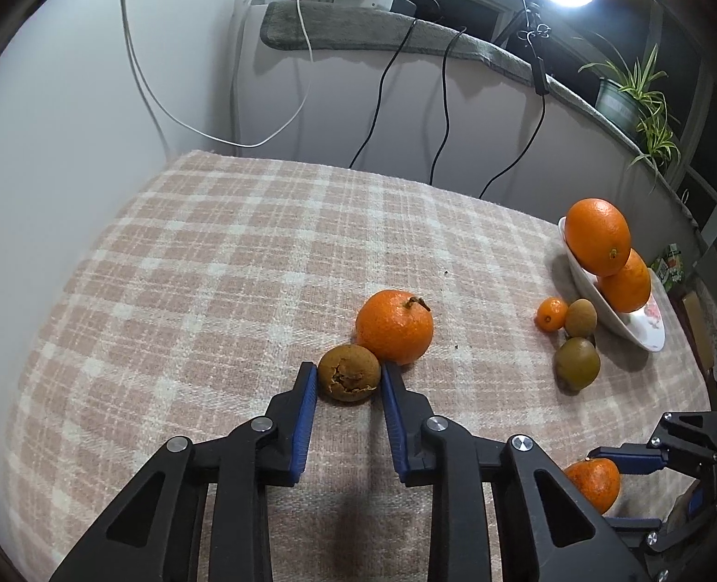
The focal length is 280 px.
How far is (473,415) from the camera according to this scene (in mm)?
125

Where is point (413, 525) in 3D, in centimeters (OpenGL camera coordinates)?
(2.4, -9.6, -8.5)

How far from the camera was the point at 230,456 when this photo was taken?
0.06m

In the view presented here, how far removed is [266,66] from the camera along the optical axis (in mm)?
305

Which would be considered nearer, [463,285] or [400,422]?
[400,422]

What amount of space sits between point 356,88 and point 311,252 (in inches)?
12.69

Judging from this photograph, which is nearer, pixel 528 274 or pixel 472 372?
pixel 472 372

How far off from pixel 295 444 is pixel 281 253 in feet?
0.41

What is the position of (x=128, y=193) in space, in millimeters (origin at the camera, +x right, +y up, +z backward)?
(-205, 90, -181)

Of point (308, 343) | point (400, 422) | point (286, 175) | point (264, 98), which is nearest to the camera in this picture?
point (400, 422)

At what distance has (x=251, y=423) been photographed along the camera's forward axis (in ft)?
0.25

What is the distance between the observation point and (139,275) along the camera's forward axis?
13.9 cm

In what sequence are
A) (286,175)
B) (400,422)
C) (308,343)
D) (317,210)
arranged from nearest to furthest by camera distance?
(400,422) → (308,343) → (317,210) → (286,175)

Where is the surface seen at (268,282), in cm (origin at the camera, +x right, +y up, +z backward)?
(-5.2, 0.5, -15.7)

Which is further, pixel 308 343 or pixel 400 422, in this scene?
pixel 308 343

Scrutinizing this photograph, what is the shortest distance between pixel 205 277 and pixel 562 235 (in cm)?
28.8

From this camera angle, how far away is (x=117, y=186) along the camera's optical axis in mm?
163

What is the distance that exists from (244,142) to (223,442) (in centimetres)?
47.0

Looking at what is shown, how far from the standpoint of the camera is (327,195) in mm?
224

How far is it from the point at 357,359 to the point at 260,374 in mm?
46

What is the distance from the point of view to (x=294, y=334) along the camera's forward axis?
0.453 feet

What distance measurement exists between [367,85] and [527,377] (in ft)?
1.36

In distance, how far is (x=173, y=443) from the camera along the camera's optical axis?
0.196 ft
